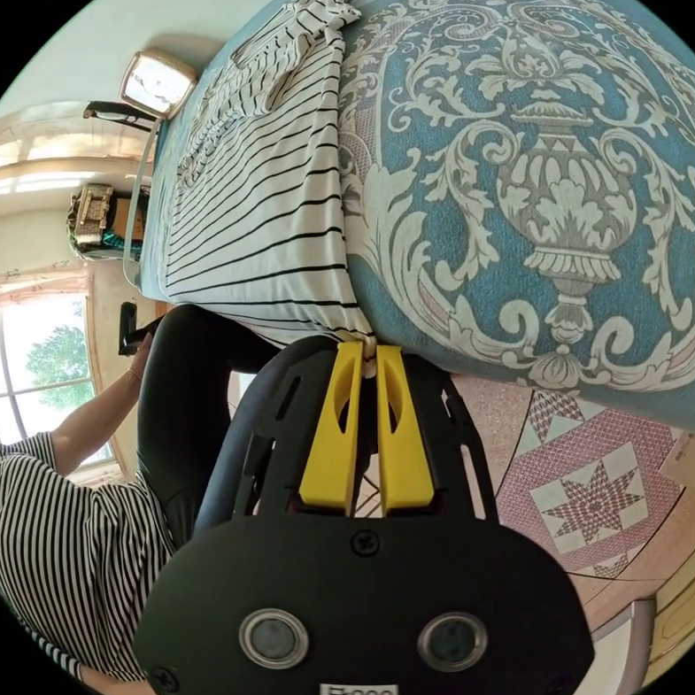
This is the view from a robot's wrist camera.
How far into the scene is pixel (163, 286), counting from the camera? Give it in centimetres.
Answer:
Pixel (163, 286) sits about 58.2 centimetres away.
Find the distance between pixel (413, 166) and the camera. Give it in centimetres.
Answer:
Pixel (413, 166) sits about 12.6 centimetres away.
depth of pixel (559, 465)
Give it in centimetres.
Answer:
Close to 47.2 centimetres.
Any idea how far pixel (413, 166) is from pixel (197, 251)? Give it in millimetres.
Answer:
It comes to 369 millimetres.
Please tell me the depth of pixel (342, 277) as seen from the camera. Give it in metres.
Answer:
0.160 metres from the camera.
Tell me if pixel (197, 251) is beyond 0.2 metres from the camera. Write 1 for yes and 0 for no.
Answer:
1
